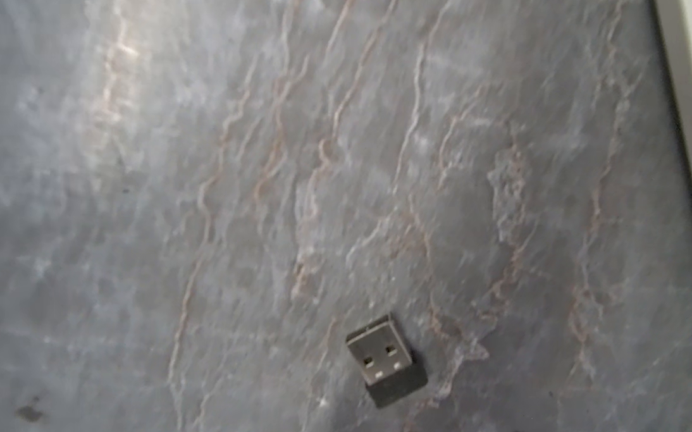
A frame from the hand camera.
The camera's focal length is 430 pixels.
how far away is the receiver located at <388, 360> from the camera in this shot 0.106 m
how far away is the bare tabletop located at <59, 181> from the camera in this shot 0.096 m
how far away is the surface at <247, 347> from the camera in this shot 0.107 m
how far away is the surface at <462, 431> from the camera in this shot 0.113 m
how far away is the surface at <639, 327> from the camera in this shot 0.103 m
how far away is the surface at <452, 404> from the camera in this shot 0.111 m
